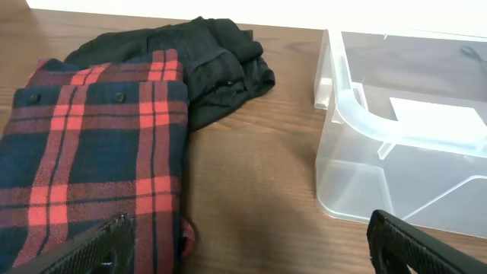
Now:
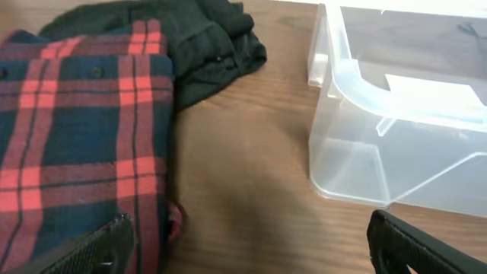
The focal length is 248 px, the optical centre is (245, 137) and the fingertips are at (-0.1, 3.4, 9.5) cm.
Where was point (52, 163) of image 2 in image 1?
[78, 181]
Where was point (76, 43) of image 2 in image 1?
[102, 71]
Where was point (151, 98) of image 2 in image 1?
[168, 121]
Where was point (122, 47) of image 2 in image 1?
[143, 74]
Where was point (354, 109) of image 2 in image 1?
[356, 134]
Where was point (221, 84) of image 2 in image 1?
[231, 107]
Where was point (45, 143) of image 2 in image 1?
[72, 162]
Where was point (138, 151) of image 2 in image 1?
[156, 171]
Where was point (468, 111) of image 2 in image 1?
[465, 137]
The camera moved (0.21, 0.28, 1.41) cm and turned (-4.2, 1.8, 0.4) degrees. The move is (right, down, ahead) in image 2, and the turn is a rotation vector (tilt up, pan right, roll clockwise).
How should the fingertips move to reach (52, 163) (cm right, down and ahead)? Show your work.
In image 1: (78, 181)
Lens distortion: small
Corrected for the turn = (78, 181) rotated by (4.2, -1.8, -0.4) degrees = (69, 164)
Shift in x = 69 - 52 = 17 px
Pixels from centre = 69 - 245 = -176 px
Depth = (focal length · move right - pixels from centre · move ahead) / shift = (248 · 0.21 - (-176) · 1.41) / 17 = (52.08 - (-248.16)) / 17 = 300.24 / 17 = 17.7 cm
Right of the camera ≈ -14.0 cm
Down from the camera ≈ 1.9 cm
From the fingertips = (right, down, depth) - fingertips = (-14.0, 1.9, 17.7) - (-0.1, 3.4, 9.5) = (-13.9, -1.5, 8.2) cm
Between the fingers? no
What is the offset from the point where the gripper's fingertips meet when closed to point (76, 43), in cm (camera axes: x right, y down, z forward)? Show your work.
In image 1: (102, 71)
Lens distortion: small, but the point shifts too little to triangulate reliably
Depth ≈ 23.0 cm
Right of the camera ≈ -15.9 cm
Down from the camera ≈ -8.8 cm
From the fingertips = (right, down, depth) - fingertips = (-15.9, -8.8, 23.0) - (-0.1, 3.4, 9.5) = (-15.8, -12.2, 13.5) cm
Between the fingers? no
